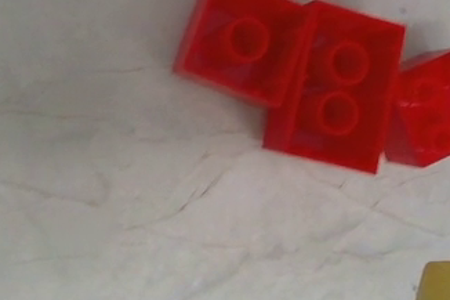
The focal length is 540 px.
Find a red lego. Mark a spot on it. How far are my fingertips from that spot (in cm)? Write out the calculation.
Where the fingertips would meet: pixel (181, 292), depth: about 9.3 cm
Red lego: pixel (441, 116), depth: about 17.5 cm
Ahead = object depth - fingertip depth = 17.5 - 9.3 = 8.2 cm
Right of the fingertips: about 8.5 cm
Down from the fingertips: about -2.6 cm
Distance = sqrt(ahead^2 + right^2 + down^2) = sqrt(8.2^2 + 8.5^2 + (-2.6)^2) = 12.1 cm
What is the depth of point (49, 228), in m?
0.168
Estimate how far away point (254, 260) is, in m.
0.181
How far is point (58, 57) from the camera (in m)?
0.170
